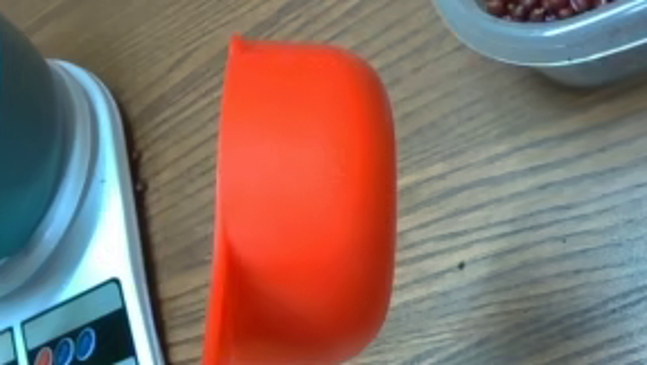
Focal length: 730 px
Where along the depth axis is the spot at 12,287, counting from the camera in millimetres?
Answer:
355
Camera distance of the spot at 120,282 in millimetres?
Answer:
337
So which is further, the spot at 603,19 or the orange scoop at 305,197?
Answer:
spot at 603,19
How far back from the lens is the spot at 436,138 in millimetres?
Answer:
312
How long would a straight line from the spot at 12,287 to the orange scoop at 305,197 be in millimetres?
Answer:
293
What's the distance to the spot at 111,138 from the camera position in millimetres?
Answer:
368
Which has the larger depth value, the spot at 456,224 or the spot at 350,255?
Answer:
spot at 456,224
